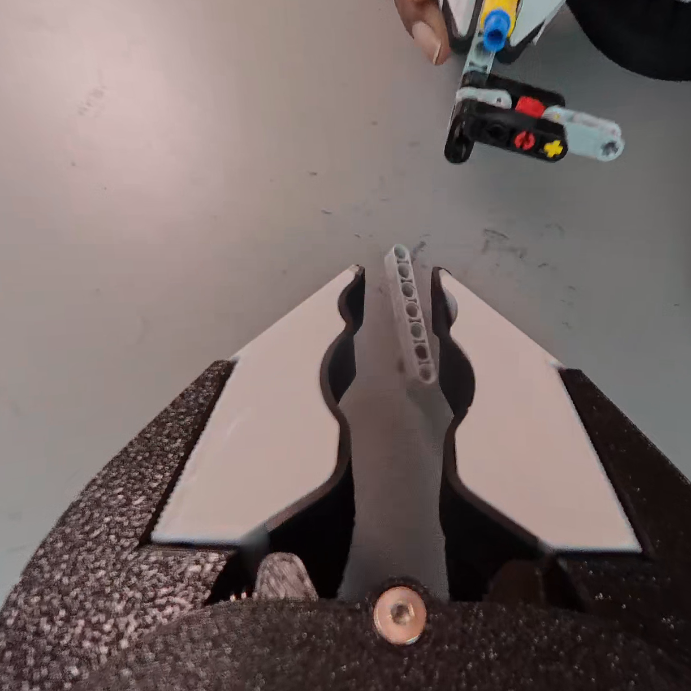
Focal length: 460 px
Of the pair pixel <660, 440> and pixel <264, 16>, the one farther out is pixel <264, 16>.
Of the pair pixel <176, 417> and pixel <636, 130>, the one farther out is pixel <636, 130>.
Of the pair pixel <151, 8> and pixel <344, 364>, the one farther out is pixel <151, 8>.
